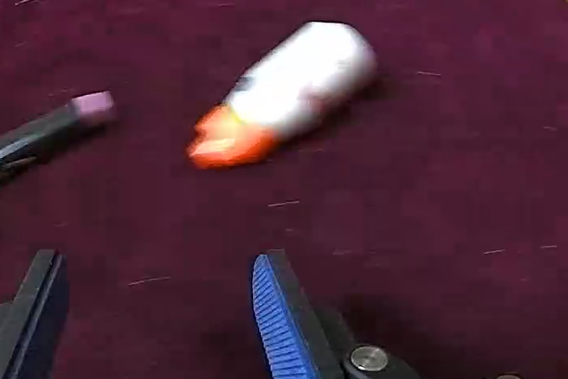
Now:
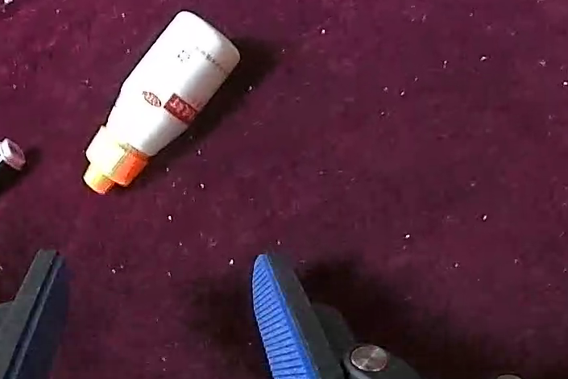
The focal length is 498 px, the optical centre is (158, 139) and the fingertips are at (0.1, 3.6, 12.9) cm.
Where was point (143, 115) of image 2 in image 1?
[277, 101]
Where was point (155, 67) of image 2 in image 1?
[294, 60]
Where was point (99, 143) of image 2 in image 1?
[213, 118]
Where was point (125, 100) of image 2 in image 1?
[253, 83]
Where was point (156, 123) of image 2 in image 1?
[290, 112]
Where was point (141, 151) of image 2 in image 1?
[270, 134]
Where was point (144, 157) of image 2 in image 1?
[271, 141]
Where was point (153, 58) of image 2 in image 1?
[290, 51]
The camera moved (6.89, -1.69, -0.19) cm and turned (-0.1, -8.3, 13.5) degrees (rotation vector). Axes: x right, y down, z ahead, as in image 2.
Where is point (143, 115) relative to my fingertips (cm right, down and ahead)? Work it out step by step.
Match in image 1: (277, 101)
Lens distortion: small
Without the rotation = (277, 101) rotated by (0.1, 8.3, -13.5) degrees = (343, 62)
Disparity in x = 343 − 143 = 200 px
Pixels from centre = 343 − 158 = 185 px
Depth = (focal length × move right − pixels from centre × move ahead) ÷ disparity = (498 × 6.89 − 185 × (-0.19)) ÷ 200 = (3431.22 − (-35.15)) ÷ 200 = 3466.37 ÷ 200 = 17.3 cm
Right of the camera = (x − centre x) × depth ÷ focal length = (143 − 158) × 17.3 ÷ 498 = -0.5 cm
Down from the camera = (y − centre y) × depth ÷ focal length = (115 − 139) × 17.3 ÷ 498 = -0.8 cm
Offset = (right, down, depth) − fingertips = (-0.5, -0.8, 17.3) − (0.1, 3.6, 12.9) = (-0.6, -4.4, 4.4) cm
Between the fingers? no
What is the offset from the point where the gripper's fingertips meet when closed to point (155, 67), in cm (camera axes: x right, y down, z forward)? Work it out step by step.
Match in image 1: (294, 60)
Lens distortion: small
Without the rotation = (294, 60) rotated by (0.1, 8.3, -13.5) degrees = (351, 15)
Disparity in x = 351 − 155 = 196 px
Pixels from centre = 351 − 158 = 193 px
Depth = (focal length × move right − pixels from centre × move ahead) ÷ disparity = (498 × 6.89 − 193 × (-0.19)) ÷ 196 = (3431.22 − (-36.67)) ÷ 196 = 3467.89 ÷ 196 = 17.7 cm
Right of the camera = (x − centre x) × depth ÷ focal length = (155 − 158) × 17.7 ÷ 498 = -0.1 cm
Down from the camera = (y − centre y) × depth ÷ focal length = (67 − 139) × 17.7 ÷ 498 = -2.6 cm
Offset = (right, down, depth) − fingertips = (-0.1, -2.6, 17.7) − (0.1, 3.6, 12.9) = (-0.2, -6.2, 4.8) cm
Between the fingers? no
